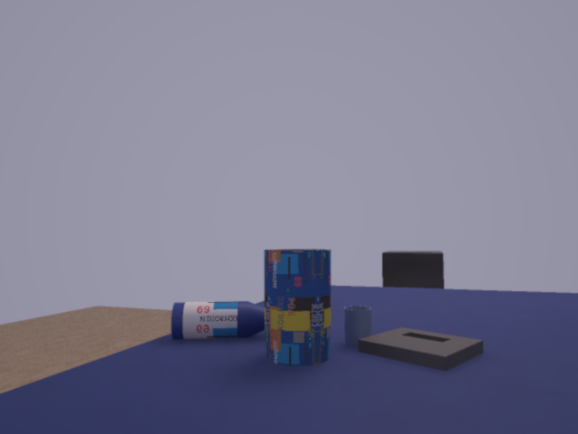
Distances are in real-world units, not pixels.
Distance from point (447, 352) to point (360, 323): 11.4 centimetres
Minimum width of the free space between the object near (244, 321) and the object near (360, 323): 8.9 centimetres
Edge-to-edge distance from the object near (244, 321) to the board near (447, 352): 11.9 centimetres
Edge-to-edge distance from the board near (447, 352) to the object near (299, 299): 4.0 centimetres
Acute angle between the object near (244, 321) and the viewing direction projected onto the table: 84°
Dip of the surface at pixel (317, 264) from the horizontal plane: 90°
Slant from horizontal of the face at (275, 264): 90°
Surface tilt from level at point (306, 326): 88°
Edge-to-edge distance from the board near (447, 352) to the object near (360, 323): 0.7 centimetres
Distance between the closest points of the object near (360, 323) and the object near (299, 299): 4.4 centimetres
